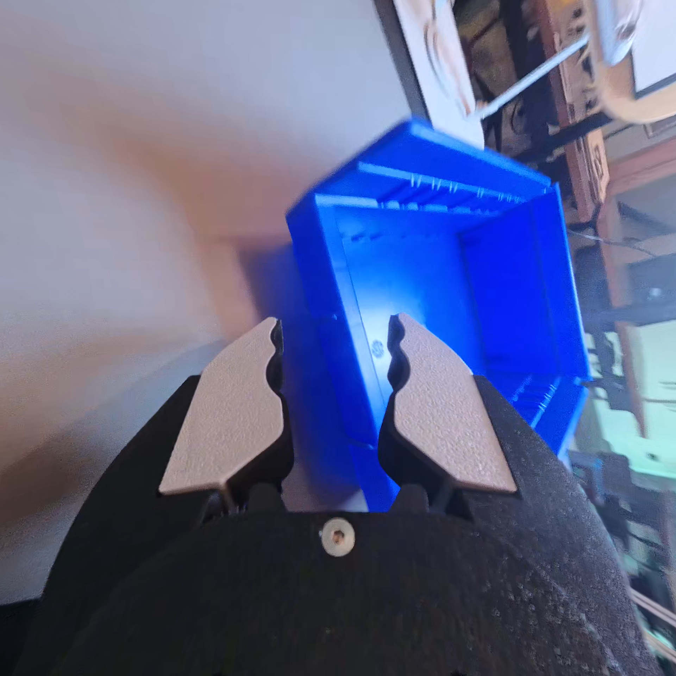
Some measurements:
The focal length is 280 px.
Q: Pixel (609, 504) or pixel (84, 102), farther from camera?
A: Pixel (609, 504).
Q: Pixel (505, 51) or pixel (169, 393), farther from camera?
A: Pixel (505, 51).
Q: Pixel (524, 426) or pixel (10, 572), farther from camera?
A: Pixel (10, 572).
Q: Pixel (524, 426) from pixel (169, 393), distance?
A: 14.8 centimeters.
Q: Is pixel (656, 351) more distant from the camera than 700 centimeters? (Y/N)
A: N.
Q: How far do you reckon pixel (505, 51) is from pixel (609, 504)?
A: 427.9 centimeters.
